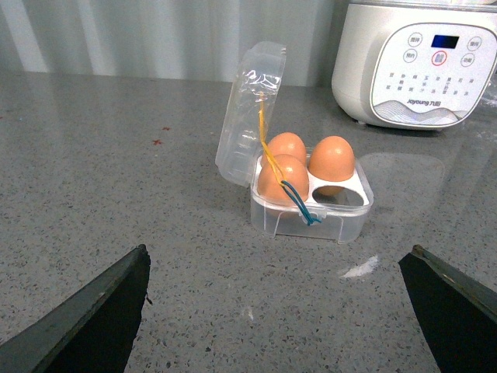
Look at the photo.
Input: Distance of the box located at (342, 213) from the gripper fingertips? Roughly is fine.
Output: 0.15 metres
